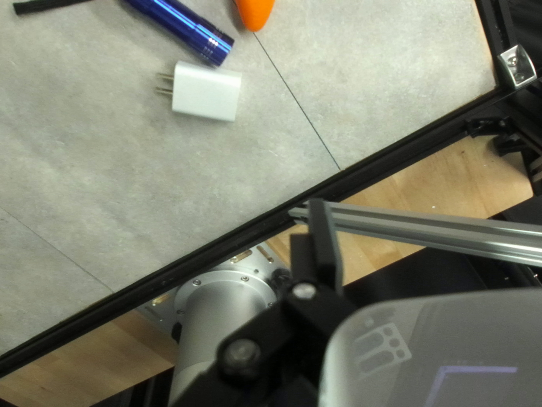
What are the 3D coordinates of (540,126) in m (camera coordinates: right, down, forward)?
(0.210, -0.060, 0.303)

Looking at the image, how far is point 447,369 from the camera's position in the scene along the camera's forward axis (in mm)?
66

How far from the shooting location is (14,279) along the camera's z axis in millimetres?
473

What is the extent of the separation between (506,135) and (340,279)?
0.337 metres

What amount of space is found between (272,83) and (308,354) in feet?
0.929

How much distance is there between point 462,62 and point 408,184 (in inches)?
4.97

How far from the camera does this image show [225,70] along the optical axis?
330mm

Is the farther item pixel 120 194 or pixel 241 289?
pixel 241 289

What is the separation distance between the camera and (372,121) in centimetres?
37.3

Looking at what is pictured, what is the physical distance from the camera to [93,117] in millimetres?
366

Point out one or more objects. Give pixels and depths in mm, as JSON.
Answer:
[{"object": "white charger", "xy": [205, 98], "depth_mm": 332}, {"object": "blue flashlight", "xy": [179, 25], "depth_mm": 308}]

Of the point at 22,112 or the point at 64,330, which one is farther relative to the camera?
the point at 64,330

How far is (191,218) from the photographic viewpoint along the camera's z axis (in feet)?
1.413

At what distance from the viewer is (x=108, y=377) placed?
0.582 metres

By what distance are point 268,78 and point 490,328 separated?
1.012 feet

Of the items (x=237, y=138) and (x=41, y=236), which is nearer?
(x=237, y=138)

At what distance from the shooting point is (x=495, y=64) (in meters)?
0.345

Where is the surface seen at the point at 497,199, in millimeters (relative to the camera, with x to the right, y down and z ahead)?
(247, -4, 429)
